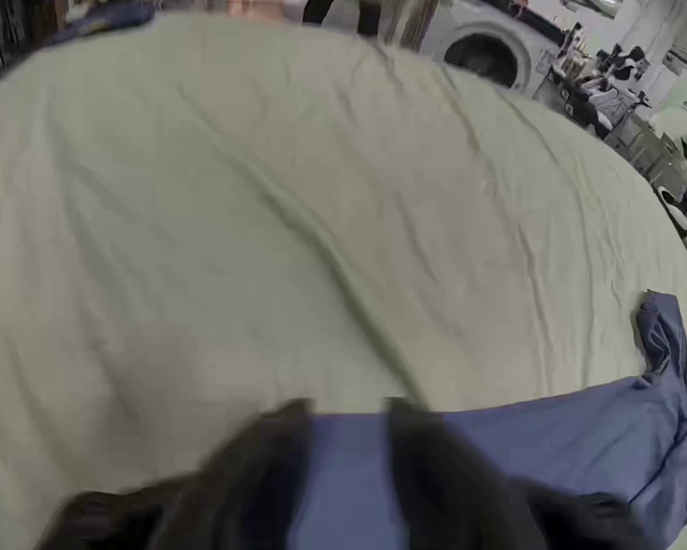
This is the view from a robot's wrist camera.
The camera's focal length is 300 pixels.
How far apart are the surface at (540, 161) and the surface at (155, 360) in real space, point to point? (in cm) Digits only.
56.2
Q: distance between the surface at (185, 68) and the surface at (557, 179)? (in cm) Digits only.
59.2
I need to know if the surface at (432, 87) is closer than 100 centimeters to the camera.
Yes.
